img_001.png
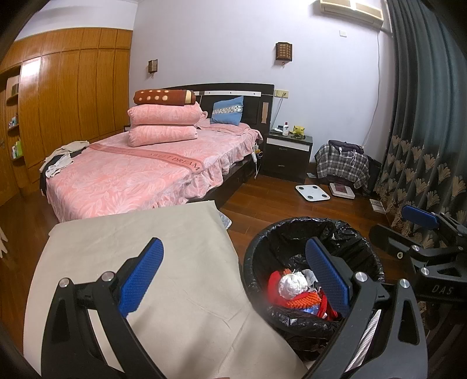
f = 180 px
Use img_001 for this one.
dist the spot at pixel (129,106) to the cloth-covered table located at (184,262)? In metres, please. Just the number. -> 3.775
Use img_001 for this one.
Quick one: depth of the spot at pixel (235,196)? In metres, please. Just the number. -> 1.606
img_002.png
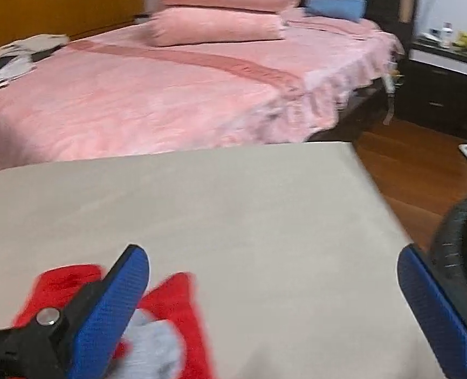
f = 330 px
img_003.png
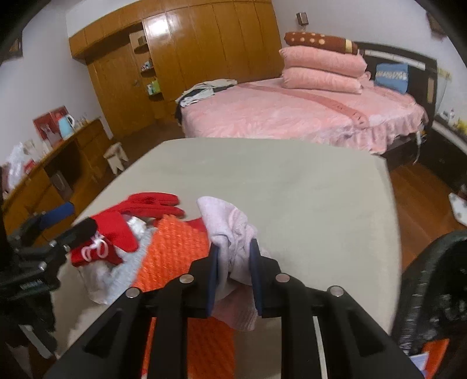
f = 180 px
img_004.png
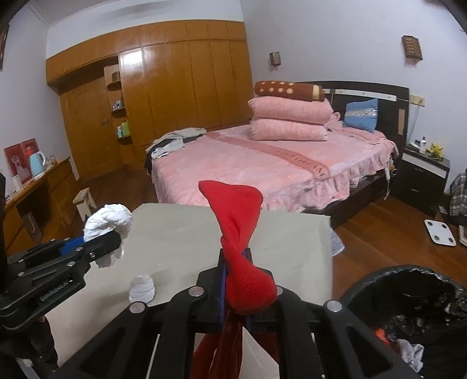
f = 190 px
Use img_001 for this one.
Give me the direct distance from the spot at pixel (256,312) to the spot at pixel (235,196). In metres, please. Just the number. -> 1.357
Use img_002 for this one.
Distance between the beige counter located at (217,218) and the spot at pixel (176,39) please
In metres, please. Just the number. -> 1.174
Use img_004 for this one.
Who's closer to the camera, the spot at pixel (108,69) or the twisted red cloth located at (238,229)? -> twisted red cloth located at (238,229)
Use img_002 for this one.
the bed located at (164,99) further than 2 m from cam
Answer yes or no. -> no
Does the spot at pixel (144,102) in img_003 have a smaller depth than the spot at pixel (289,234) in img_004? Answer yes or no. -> no
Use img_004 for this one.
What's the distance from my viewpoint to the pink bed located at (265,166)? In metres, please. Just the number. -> 0.943
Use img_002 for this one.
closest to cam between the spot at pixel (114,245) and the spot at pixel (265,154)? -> spot at pixel (114,245)
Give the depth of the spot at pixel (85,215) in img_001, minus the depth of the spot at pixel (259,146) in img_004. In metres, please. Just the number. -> -0.778
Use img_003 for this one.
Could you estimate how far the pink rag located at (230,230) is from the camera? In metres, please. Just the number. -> 0.116
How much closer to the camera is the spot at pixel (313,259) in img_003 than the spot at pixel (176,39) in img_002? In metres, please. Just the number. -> 1.143
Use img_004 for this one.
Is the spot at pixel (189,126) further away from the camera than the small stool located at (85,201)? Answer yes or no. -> yes
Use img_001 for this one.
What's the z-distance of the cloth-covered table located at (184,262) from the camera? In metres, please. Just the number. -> 0.360
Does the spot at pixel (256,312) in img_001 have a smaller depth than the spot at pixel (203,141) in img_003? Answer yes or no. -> yes
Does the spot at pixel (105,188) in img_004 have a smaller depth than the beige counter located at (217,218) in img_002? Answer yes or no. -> no
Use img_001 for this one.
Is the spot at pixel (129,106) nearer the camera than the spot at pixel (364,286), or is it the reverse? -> spot at pixel (364,286)
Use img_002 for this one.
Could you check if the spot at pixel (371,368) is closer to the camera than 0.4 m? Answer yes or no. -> yes
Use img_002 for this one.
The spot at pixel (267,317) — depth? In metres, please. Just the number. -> 0.258
